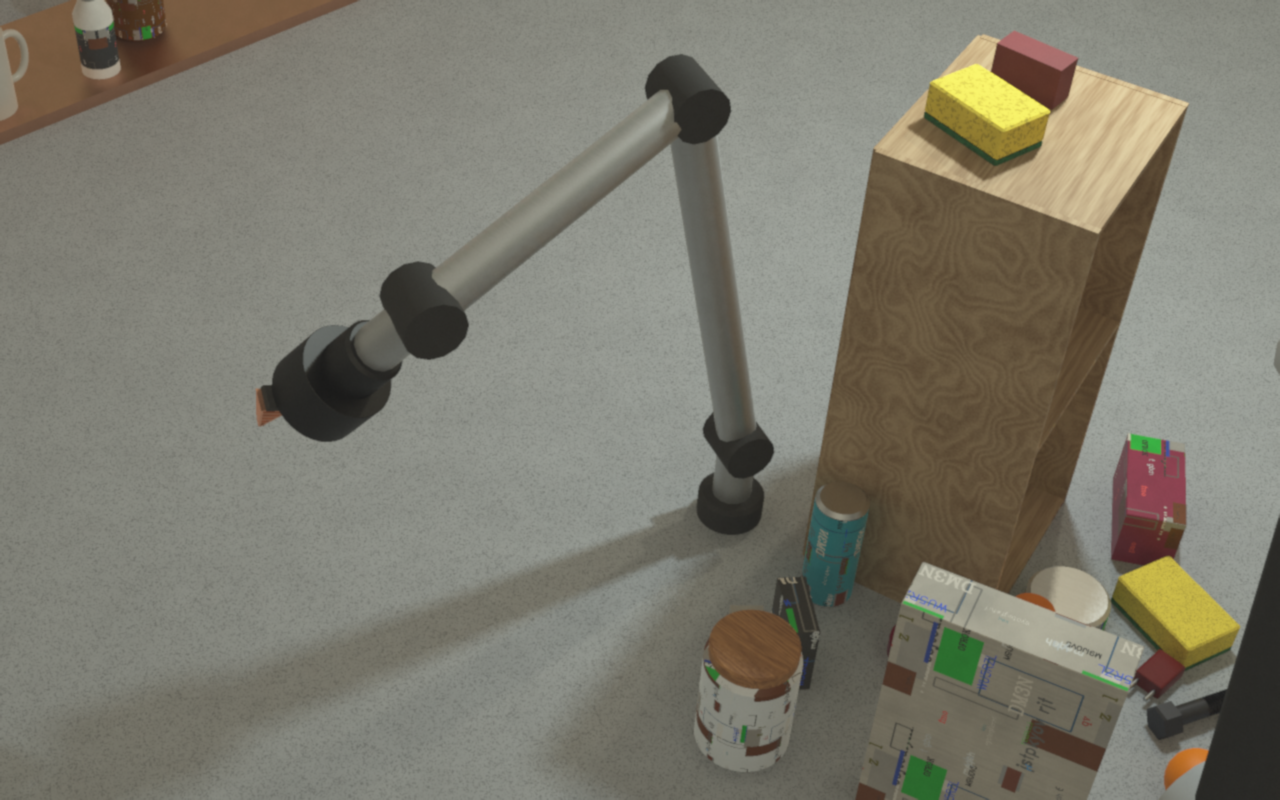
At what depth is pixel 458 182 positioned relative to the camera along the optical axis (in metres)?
2.296

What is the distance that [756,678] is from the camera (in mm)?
1545

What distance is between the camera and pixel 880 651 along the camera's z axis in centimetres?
175.1

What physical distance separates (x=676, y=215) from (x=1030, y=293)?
83.6cm

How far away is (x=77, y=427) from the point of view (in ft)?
6.298

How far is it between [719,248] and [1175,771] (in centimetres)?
63.0

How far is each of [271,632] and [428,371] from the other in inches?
16.15

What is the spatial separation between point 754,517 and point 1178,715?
1.513 feet

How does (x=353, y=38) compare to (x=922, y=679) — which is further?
(x=353, y=38)

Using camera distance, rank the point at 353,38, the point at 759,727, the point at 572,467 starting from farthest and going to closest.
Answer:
the point at 353,38 > the point at 572,467 > the point at 759,727

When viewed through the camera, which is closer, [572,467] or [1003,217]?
[1003,217]

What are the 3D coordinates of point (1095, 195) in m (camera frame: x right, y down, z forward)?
(0.378, -0.170, 1.470)

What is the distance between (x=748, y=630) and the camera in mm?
1584

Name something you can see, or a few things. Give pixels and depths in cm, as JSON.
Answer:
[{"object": "can", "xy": [835, 542], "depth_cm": 172.1}, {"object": "block", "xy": [1034, 68], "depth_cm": 155.3}]

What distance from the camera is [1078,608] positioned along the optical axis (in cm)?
176.1

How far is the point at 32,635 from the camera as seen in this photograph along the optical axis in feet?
5.592

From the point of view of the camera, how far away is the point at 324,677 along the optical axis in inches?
66.43

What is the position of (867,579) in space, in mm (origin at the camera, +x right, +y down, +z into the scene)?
(232, 183, 1805)
